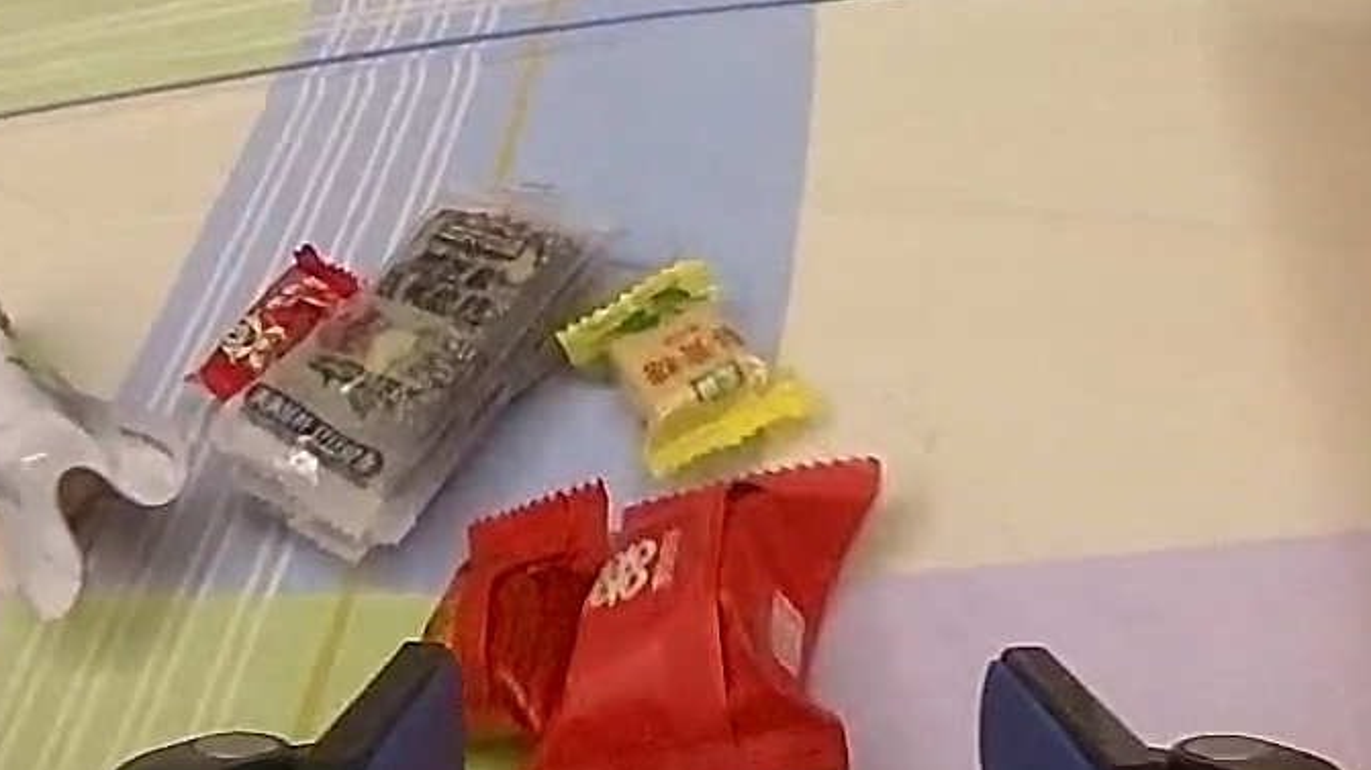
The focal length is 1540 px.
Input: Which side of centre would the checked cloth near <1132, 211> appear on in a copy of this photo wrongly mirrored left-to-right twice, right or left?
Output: right
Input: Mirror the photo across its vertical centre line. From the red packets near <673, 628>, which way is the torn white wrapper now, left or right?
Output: right
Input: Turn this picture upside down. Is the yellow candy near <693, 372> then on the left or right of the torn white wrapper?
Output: left
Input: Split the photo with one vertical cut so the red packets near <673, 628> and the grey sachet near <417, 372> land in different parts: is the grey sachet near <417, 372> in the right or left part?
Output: left
